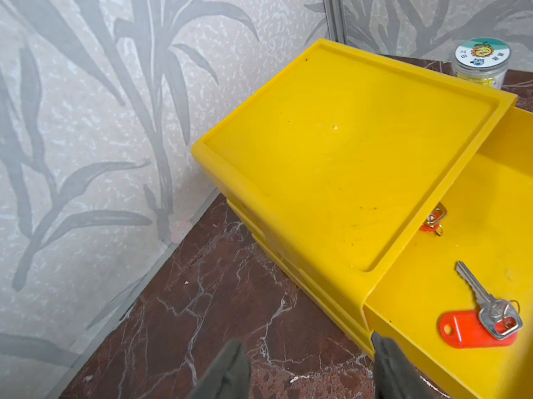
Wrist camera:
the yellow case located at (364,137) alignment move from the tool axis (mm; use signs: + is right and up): +44, +17
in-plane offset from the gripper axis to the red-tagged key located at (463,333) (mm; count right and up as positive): +106, -87
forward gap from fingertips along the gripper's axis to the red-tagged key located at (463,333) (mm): 75
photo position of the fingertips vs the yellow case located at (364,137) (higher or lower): lower
